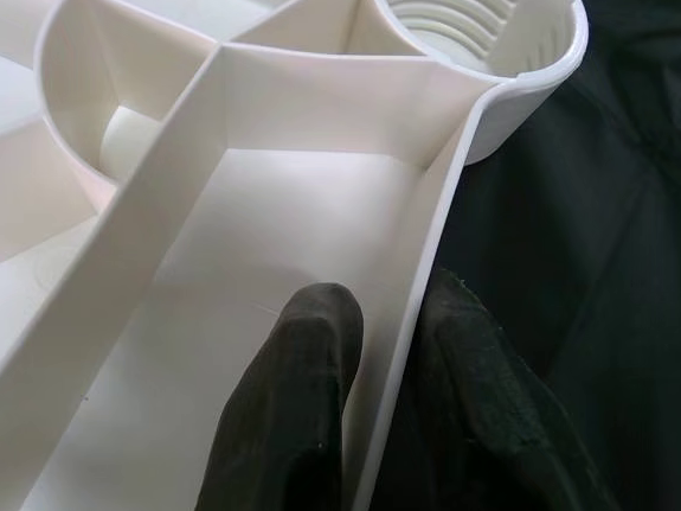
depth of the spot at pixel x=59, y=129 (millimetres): 120
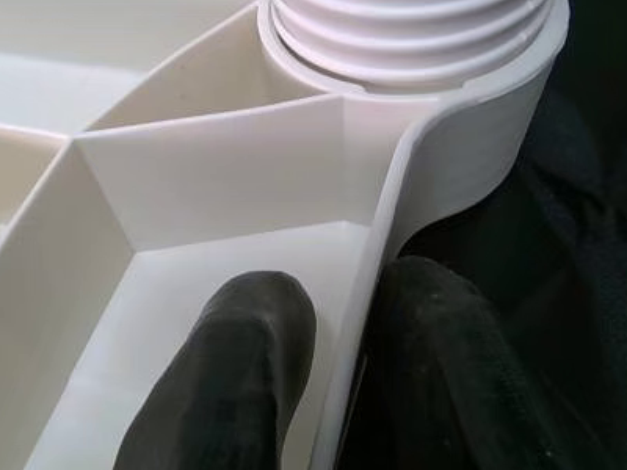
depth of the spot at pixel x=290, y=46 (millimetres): 124
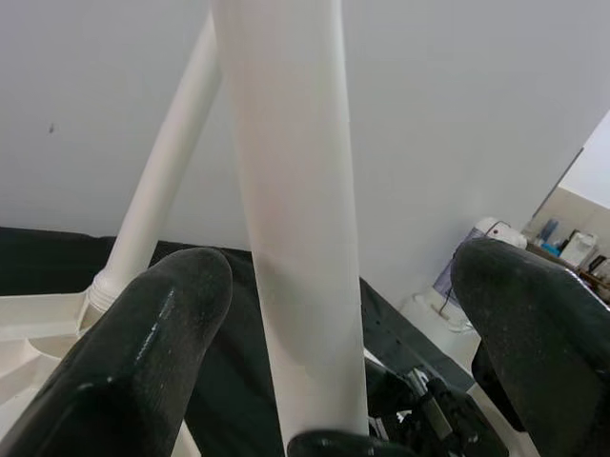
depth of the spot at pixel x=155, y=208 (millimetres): 386
